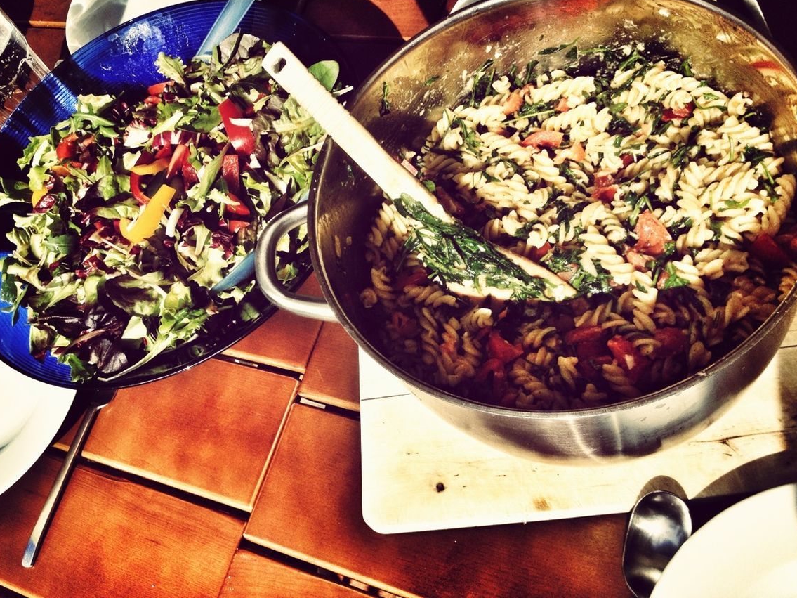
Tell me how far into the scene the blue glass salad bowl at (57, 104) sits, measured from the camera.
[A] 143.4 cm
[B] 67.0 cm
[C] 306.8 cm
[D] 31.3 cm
[B]

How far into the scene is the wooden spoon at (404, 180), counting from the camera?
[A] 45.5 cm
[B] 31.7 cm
[A]

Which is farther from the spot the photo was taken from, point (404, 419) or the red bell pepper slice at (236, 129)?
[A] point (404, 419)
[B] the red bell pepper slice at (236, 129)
[B]

